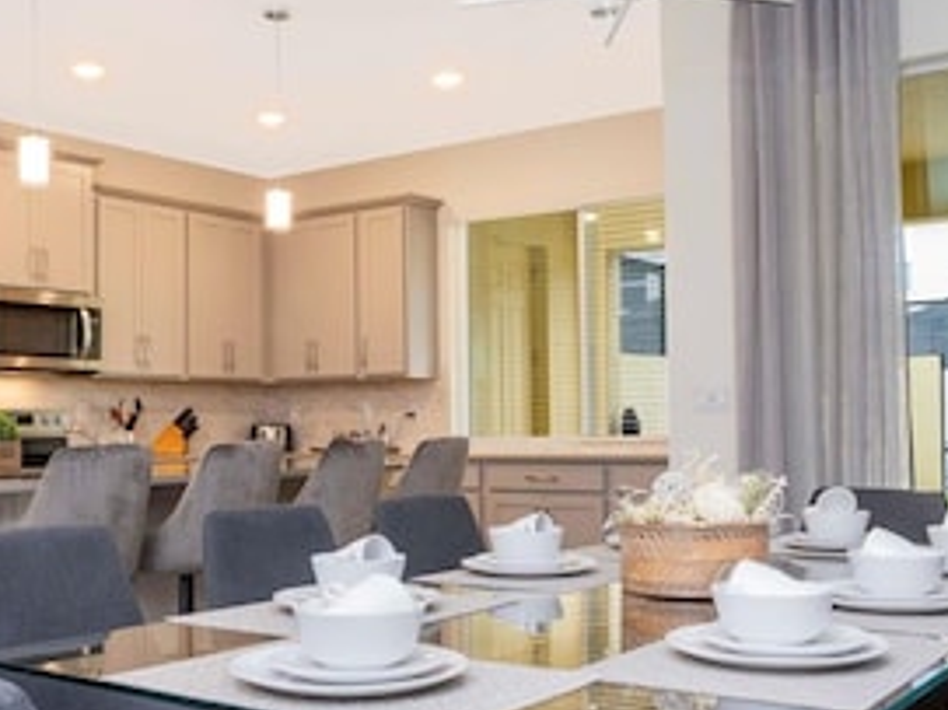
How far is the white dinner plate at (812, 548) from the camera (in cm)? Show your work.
Edge pixels: (776, 542), (845, 559)
True size ≈ 15.2 cm
Size in pixels = √((845 − 776)² + (559 − 542)²) = 71 px
Focal length ≈ 1250 px
Distance = focal length × true size ÷ size in pixels = 1250 × 15.2 ÷ 71 = 267.6 cm
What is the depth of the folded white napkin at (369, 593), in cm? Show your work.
Edge pixels: (299, 607), (425, 601)
True size ≈ 13.8 cm
Size in pixels = √((425 − 299)² + (607 − 601)²) = 126 px
Distance = focal length × true size ÷ size in pixels = 1250 × 13.8 ÷ 126 = 136.9 cm
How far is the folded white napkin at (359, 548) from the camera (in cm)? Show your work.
Edge pixels: (314, 556), (403, 556)
True size ≈ 13.2 cm
Size in pixels = 403 − 314 = 89 px
Distance = focal length × true size ÷ size in pixels = 1250 × 13.2 ÷ 89 = 185.4 cm
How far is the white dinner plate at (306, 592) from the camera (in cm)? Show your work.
Edge pixels: (272, 599), (438, 597)
True size ≈ 26.4 cm
Size in pixels = √((438 − 272)² + (599 − 597)²) = 166 px
Distance = focal length × true size ÷ size in pixels = 1250 × 26.4 ÷ 166 = 198.8 cm
